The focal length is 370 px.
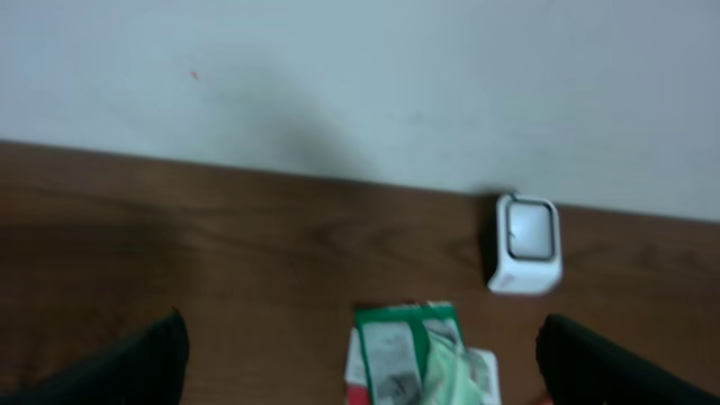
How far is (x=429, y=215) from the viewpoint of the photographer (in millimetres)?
629

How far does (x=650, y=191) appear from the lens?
1.925 feet

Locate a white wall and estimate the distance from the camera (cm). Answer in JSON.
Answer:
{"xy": [360, 79], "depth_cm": 42.1}

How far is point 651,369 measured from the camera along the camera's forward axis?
0.064m

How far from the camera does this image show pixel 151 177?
1.940 feet

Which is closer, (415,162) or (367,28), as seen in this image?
(367,28)

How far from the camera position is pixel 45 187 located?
1.807 ft

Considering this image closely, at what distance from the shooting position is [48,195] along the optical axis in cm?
55.7

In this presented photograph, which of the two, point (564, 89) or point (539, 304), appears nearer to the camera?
point (564, 89)

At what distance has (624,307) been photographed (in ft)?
1.862

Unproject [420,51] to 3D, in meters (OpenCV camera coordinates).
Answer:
(0.062, -0.158, 0.384)

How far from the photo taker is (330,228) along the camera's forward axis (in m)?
0.587

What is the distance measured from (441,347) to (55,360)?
468 mm

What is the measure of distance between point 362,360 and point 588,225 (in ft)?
1.576

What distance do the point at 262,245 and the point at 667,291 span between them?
66.0 cm

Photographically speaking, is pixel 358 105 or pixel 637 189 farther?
pixel 637 189

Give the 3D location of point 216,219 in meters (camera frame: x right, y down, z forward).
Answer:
(-0.227, 0.029, 0.571)

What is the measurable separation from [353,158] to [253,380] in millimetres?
326
